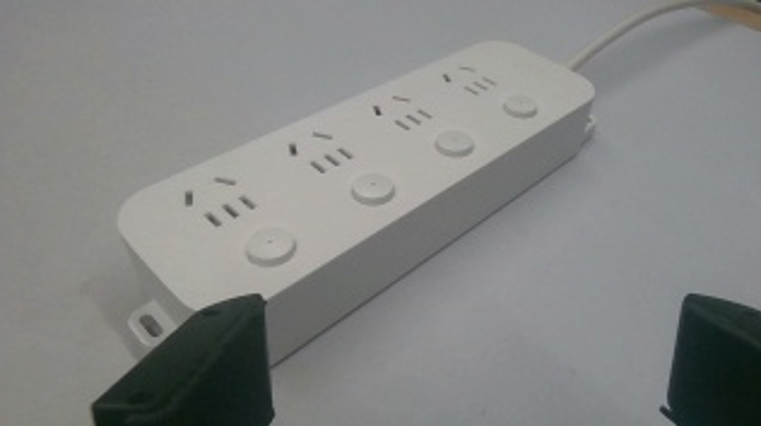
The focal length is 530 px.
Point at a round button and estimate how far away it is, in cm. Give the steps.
Location: (270, 246)
Opposite edges: (246, 247), (295, 247)
Size in pixels = 295 − 246 = 49 px
Actual size ≈ 1.4 cm
Depth = focal length × actual size / size in pixels = 530 × 1.4 / 49 = 15.1 cm
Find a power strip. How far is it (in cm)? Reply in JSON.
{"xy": [299, 222], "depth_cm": 16.9}
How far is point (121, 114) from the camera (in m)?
0.25
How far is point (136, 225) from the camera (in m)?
0.16
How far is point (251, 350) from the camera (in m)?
0.09
